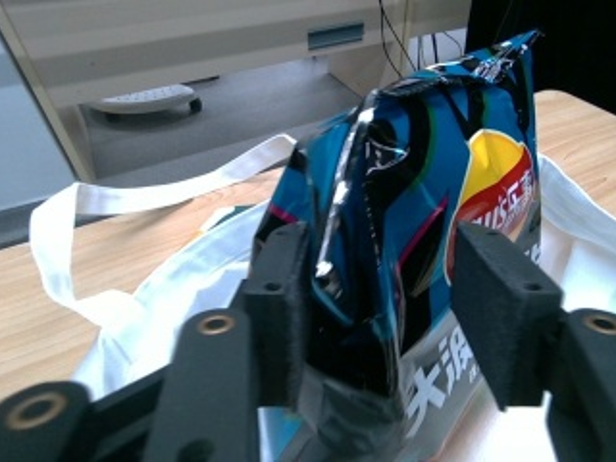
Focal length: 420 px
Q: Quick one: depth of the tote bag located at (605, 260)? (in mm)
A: 244 mm
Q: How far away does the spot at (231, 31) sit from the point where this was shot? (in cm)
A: 126.5 cm
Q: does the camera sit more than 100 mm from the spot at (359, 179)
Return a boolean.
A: false
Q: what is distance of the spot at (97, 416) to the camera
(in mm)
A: 62 mm
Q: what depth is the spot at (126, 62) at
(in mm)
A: 1209 mm
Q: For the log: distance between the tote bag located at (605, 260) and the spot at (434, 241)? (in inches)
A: 8.3 in
